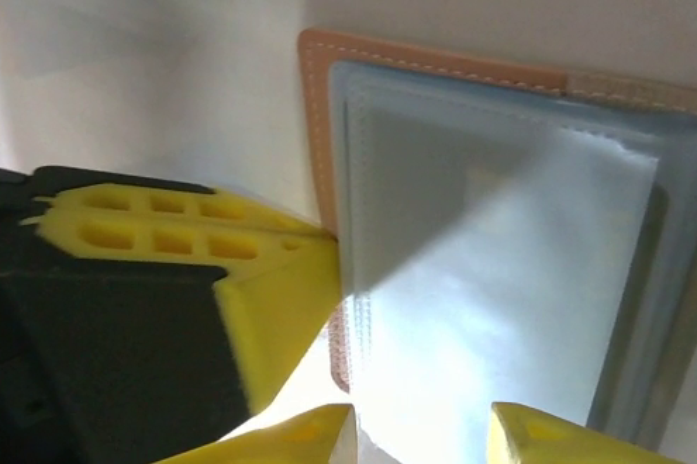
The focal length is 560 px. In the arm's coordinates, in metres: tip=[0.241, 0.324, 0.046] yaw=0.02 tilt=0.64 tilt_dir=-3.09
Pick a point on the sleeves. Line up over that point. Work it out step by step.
Sleeves: at (504, 262)
Going straight down, the gripper lands at: (481, 370)
Error right in the image ≈ 0.003 m
Error up in the image ≈ 0.025 m
Image right, in the arm's axes = (cos(yaw), sin(yaw)) = (cos(0.02), sin(0.02)) = (1.000, 0.020)
Image up, in the arm's axes = (-sin(yaw), cos(yaw)) = (-0.020, 1.000)
Move = error right × image right + error up × image up = 0.003 × (1.000, 0.020) + 0.025 × (-0.020, 1.000) = (0.003, 0.025) m
Goal = tip + move = (0.241, 0.324) + (0.003, 0.025) = (0.244, 0.349) m
Length of the move = √(0.003² + 0.025²) = 0.025 m
Already lined up (within 0.02 m)? 0.025 ≥ 0.02, so no
